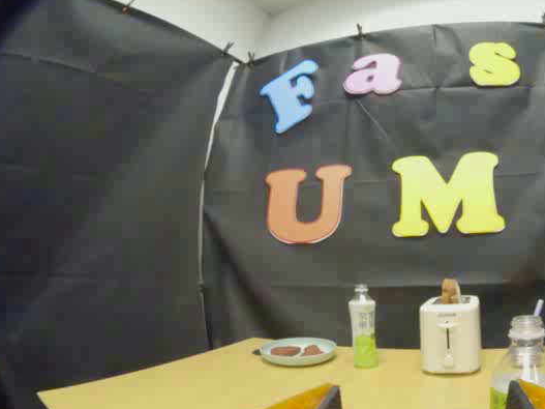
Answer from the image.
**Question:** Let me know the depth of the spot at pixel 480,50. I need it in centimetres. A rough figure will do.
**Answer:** About 97 cm.

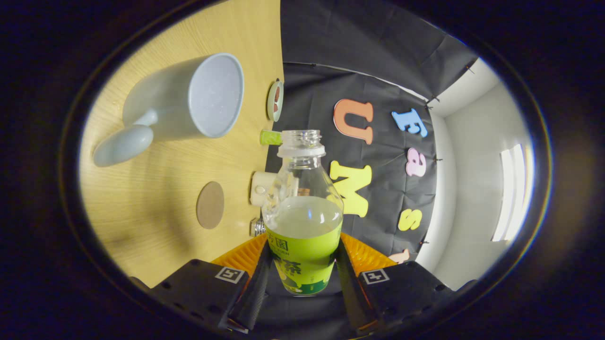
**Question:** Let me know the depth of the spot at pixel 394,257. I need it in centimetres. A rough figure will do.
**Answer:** About 88 cm.

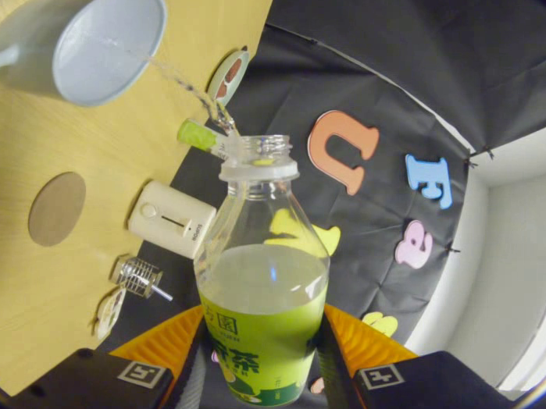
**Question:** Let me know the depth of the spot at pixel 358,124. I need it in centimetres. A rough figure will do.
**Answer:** About 90 cm.

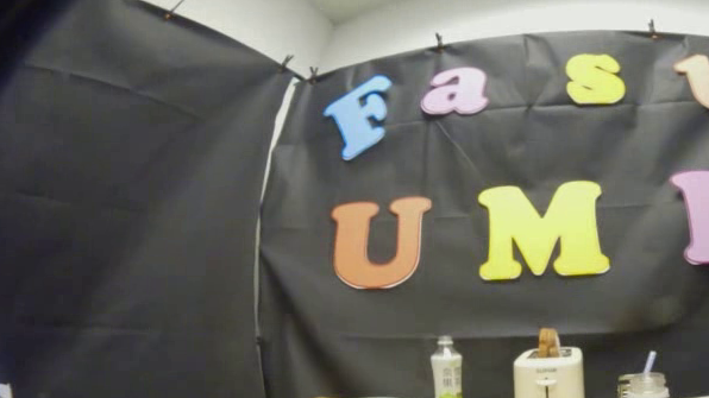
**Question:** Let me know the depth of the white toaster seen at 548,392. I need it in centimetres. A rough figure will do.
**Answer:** About 48 cm.

